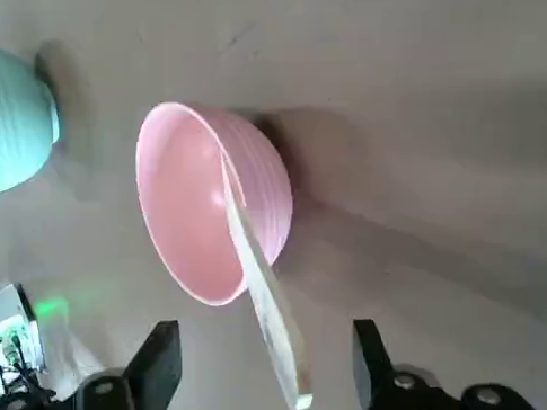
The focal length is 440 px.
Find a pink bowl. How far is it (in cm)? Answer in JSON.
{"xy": [184, 141], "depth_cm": 28.5}
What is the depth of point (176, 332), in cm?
14.0
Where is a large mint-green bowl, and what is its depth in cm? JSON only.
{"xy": [1, 110], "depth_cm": 48.6}
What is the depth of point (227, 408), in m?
0.40
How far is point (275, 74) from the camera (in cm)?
25.6
